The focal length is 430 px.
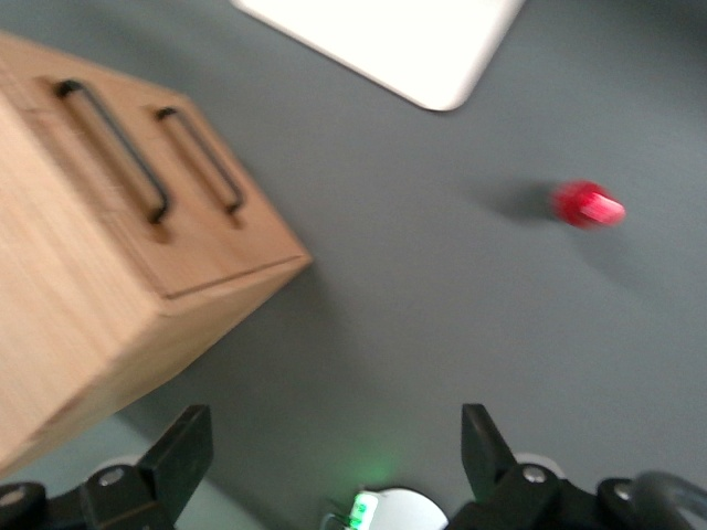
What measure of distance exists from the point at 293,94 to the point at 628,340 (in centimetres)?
59.1

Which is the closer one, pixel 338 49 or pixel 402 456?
pixel 338 49

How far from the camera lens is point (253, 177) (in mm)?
679

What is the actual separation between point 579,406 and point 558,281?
0.187 metres

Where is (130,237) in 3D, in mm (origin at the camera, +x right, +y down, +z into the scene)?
(-195, -24, 362)

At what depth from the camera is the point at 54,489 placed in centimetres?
92.8

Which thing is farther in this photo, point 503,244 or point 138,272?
point 503,244

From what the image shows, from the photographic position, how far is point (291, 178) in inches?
26.08

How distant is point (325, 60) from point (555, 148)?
0.345 m

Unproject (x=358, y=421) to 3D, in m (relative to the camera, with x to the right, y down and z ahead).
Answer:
(0.000, 0.257, 0.701)

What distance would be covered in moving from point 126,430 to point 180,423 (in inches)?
34.37

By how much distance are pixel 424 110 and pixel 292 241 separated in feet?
0.887

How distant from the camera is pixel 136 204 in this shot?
0.393 m

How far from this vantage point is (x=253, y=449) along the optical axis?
767 mm

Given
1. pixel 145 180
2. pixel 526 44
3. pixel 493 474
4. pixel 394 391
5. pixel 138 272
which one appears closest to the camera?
pixel 493 474

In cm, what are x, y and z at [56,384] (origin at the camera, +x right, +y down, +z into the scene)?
(-27.5, 10.9, 38.4)

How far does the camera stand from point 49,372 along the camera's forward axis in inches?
15.10

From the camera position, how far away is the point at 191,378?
775 millimetres

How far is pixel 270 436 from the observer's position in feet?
2.468

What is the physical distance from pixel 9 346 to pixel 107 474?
39.5 centimetres

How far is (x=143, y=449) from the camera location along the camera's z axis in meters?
0.840

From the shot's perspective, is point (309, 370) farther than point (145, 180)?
Yes

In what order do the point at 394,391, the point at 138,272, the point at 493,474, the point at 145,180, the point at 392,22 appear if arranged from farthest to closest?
the point at 394,391 > the point at 392,22 > the point at 145,180 > the point at 138,272 > the point at 493,474
